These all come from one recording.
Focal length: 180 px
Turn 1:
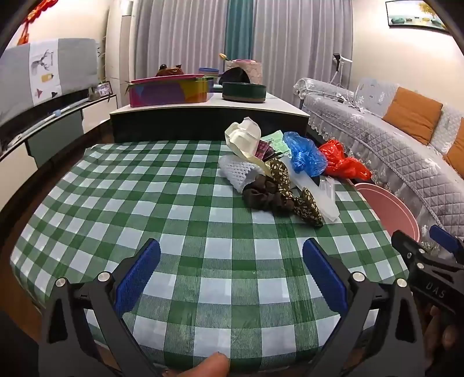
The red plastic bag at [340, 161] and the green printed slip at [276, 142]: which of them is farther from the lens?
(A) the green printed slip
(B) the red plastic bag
A
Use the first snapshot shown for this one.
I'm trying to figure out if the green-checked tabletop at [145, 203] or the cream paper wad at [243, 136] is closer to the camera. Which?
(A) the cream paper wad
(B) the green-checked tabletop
B
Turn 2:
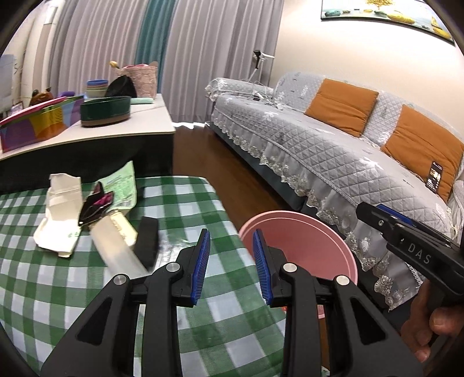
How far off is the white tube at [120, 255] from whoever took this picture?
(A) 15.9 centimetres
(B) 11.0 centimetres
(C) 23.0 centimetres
A
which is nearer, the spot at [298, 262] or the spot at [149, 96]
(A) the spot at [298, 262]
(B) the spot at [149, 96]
A
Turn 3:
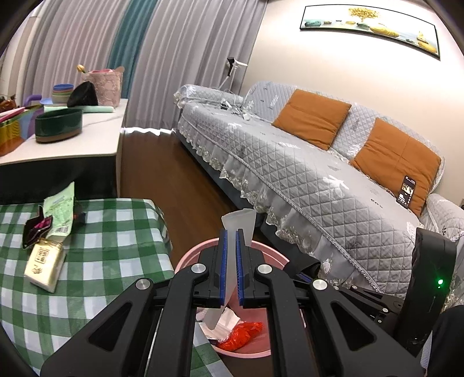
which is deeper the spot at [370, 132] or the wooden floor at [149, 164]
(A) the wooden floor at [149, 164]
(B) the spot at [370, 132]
A
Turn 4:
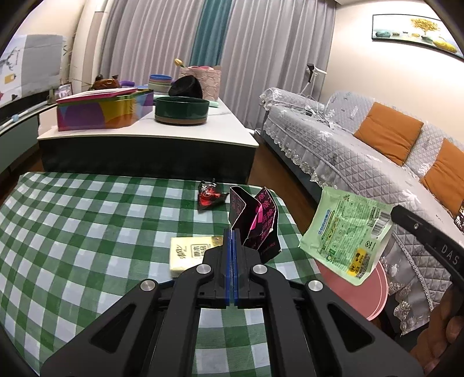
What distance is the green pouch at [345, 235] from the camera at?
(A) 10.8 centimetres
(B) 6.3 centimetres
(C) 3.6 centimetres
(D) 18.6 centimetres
D
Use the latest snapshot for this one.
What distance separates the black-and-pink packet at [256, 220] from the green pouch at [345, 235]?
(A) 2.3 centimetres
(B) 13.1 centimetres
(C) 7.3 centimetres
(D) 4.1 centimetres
B
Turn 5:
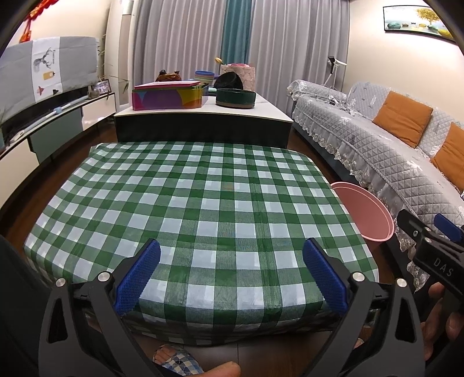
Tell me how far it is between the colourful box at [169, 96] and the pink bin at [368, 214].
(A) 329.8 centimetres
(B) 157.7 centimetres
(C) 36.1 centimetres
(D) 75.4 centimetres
D
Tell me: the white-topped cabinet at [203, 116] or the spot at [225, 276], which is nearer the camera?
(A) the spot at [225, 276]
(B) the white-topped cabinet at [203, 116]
A
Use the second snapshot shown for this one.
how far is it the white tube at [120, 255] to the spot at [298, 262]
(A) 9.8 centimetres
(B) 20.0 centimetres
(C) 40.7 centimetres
C
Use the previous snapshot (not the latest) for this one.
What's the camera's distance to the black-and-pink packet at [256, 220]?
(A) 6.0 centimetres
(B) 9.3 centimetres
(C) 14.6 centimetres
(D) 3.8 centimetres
C
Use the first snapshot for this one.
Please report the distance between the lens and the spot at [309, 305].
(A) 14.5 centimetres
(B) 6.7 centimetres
A
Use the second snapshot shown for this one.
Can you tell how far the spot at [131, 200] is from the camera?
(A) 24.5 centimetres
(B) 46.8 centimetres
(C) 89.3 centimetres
A
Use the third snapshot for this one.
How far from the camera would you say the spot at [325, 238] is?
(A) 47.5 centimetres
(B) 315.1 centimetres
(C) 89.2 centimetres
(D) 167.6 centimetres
A
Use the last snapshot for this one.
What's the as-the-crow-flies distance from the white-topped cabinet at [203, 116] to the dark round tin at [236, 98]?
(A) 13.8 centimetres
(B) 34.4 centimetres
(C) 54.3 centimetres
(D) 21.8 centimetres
A
